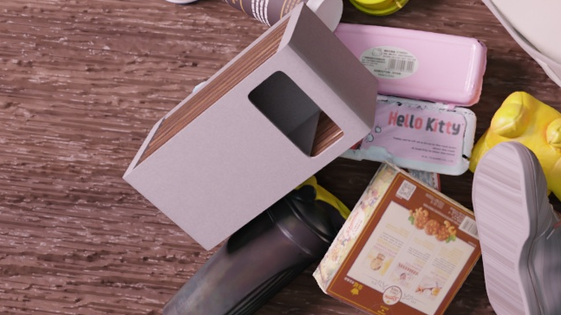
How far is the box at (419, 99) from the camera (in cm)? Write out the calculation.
Opposite edges: (345, 45), (485, 46)
Physical size: about 15.3 cm
Apparent size = sqrt((485 - 345)^2 + (46 - 45)^2) = 140 px
Focal length: about 800 px
Distance from the camera = focal length * physical size / apparent size = 800 * 15.3 / 140 = 87.4 cm
